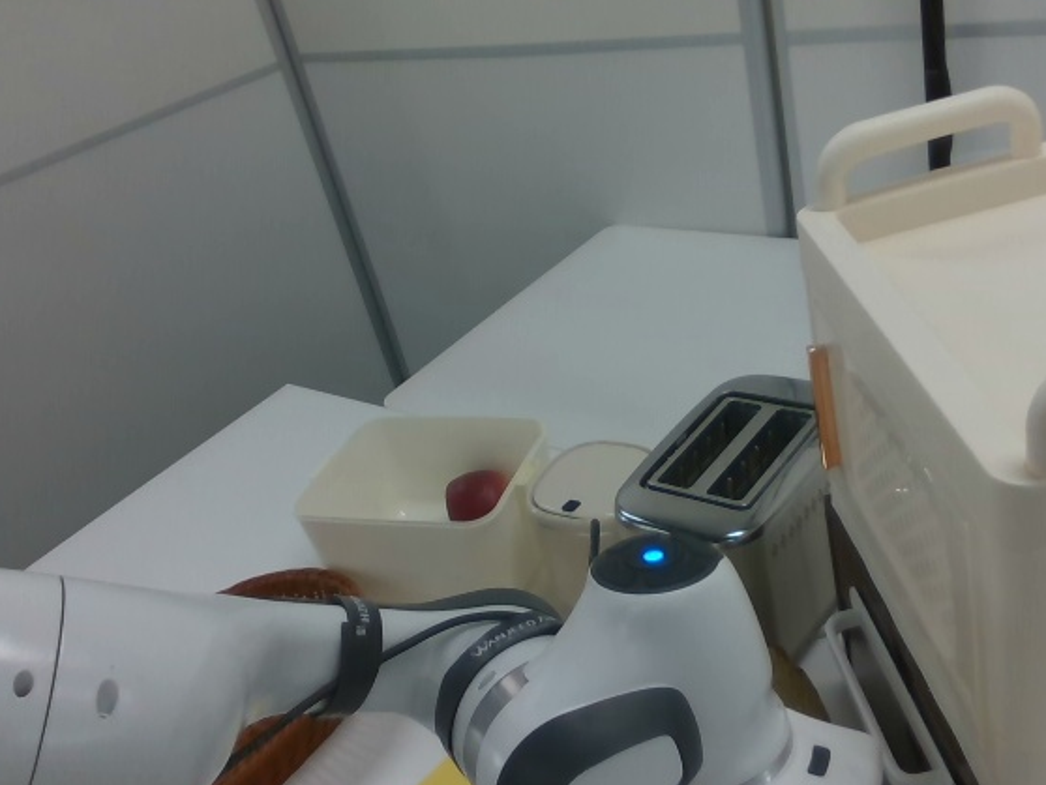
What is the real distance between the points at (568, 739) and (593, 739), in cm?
1.2
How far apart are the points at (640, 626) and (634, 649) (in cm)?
1.2
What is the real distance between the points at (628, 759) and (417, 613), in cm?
16.1
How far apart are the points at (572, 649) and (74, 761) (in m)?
0.240
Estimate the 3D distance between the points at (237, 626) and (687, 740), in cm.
23.2
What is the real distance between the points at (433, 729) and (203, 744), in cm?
19.4
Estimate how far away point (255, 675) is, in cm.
53.1
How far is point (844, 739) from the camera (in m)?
0.651
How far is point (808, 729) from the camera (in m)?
0.657
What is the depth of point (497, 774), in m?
0.566
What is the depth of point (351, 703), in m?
0.630
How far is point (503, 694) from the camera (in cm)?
59.2
